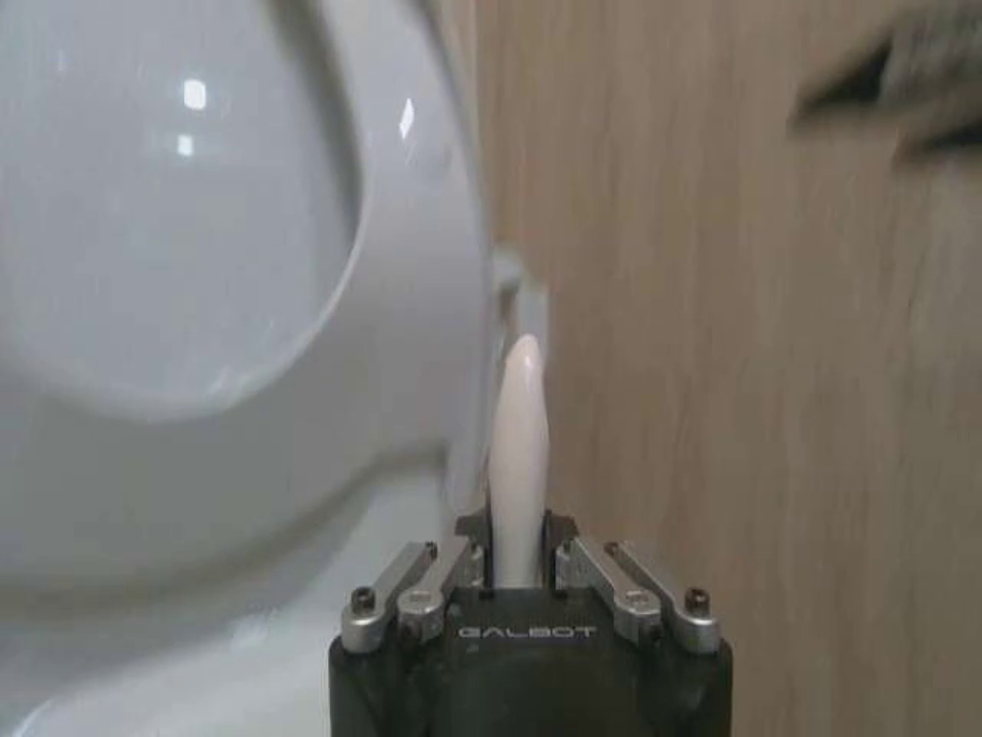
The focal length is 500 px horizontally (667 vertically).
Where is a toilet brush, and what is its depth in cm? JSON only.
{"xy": [516, 446], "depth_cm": 17.9}
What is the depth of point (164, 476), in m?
0.23
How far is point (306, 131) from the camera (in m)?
0.34
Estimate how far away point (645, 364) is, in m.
0.59
